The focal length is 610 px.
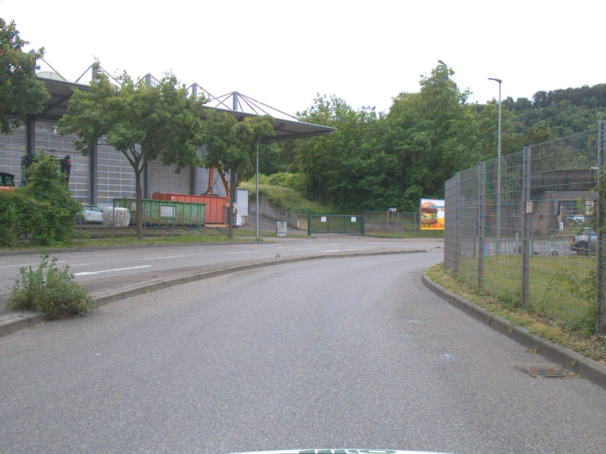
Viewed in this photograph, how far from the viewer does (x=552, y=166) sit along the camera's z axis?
877 centimetres

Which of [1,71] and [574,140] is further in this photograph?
[1,71]

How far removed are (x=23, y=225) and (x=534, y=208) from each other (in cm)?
2377

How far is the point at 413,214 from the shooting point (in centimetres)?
6117

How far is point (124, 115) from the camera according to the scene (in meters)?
31.6

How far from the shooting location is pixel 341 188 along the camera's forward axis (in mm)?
69514

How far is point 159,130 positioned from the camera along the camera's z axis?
111 ft

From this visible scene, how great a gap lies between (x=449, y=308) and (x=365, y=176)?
185 ft

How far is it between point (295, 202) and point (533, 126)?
28748 millimetres

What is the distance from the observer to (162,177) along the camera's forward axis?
180ft

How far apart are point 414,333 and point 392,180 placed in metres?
56.0

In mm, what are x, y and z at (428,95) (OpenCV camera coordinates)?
(13415, -13441, 65118)

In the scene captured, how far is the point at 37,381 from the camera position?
19.4ft

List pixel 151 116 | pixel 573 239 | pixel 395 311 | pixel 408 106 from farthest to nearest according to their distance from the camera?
pixel 408 106, pixel 151 116, pixel 395 311, pixel 573 239

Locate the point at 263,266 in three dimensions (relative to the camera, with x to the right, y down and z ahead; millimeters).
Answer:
(-1282, 1225, 19708)

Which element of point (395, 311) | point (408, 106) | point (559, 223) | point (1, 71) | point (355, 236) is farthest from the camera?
point (408, 106)

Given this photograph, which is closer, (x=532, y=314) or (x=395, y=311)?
(x=532, y=314)

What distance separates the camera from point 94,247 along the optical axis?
96.8ft

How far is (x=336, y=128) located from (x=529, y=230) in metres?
57.7

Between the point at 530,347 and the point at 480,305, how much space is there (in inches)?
118

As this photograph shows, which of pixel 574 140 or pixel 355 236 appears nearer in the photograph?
pixel 574 140

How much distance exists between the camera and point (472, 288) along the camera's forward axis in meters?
12.6

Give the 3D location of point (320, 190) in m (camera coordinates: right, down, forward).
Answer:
(2.09, -4.27, 74.52)
